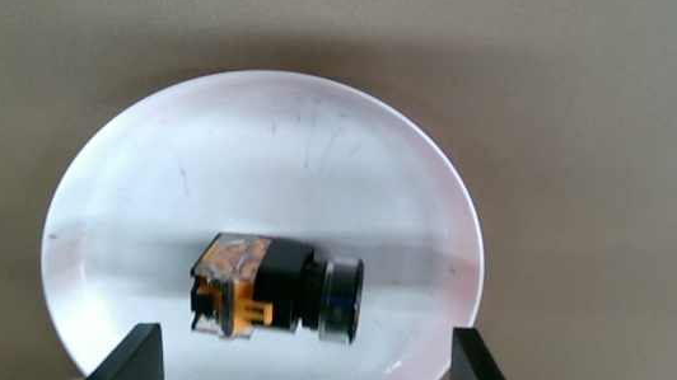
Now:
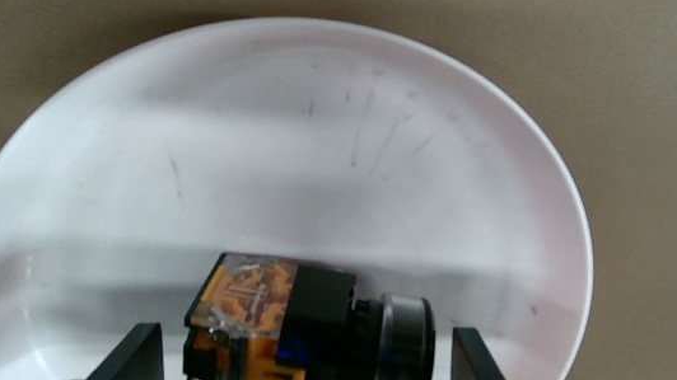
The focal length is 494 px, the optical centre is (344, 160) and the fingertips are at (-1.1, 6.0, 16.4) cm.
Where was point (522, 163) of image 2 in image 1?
[425, 161]
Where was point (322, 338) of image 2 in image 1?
[283, 283]
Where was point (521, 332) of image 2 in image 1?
[445, 288]
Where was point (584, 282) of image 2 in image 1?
[479, 249]
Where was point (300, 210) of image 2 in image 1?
[272, 200]
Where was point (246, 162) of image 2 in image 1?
[231, 167]
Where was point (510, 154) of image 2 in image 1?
[416, 155]
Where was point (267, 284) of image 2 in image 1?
[249, 251]
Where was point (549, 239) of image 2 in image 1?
[452, 216]
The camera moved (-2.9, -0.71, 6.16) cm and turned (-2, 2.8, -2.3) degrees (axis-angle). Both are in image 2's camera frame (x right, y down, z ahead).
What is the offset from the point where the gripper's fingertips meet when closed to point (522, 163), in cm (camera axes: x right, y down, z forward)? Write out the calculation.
Match in image 1: (425, 161)
Lens distortion: small
With the camera's turn undone = (425, 161) rotated by (2, -2.8, 2.3) degrees = (401, 147)
Disparity in x = 401 - 522 = -121 px
Pixels from centre = 401 - 344 = 57 px
Depth = (focal length * move right - pixels from centre * move ahead) / disparity = (494 * (-2.9) - 57 * 6.16) / (-121) = (-1432.6 - 351.12) / (-121) = -1783.72 / (-121) = 14.7 cm
Right of the camera = (x - centre x) * depth / focal length = (522 - 344) * 14.7 / 494 = 5.3 cm
Down from the camera = (y - centre y) * depth / focal length = (163 - 160) * 14.7 / 494 = 0.1 cm
Offset = (right, down, depth) - fingertips = (5.3, 0.1, 14.7) - (-1.1, 6.0, 16.4) = (6.4, -5.9, -1.7) cm
Would closing now pinch that exact spot? no
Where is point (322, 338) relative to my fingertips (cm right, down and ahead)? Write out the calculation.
Match in image 1: (283, 283)
Lens distortion: small
With the camera's turn undone = (283, 283) rotated by (2, -2.8, 2.3) degrees = (254, 263)
Disparity in y = 263 - 338 = -75 px
Pixels from centre = 263 - 160 = 103 px
Depth = (focal length * move down - pixels from centre * move ahead) / disparity = (494 * (-0.71) - 103 * 6.16) / (-75) = (-350.74 - 634.48) / (-75) = -985.22 / (-75) = 13.1 cm
Right of the camera = (x - centre x) * depth / focal length = (322 - 344) * 13.1 / 494 = -0.6 cm
Down from the camera = (y - centre y) * depth / focal length = (338 - 160) * 13.1 / 494 = 4.7 cm
Offset = (right, down, depth) - fingertips = (-0.6, 4.7, 13.1) - (-1.1, 6.0, 16.4) = (0.5, -1.3, -3.3) cm
Would closing now pinch that exact spot? maybe
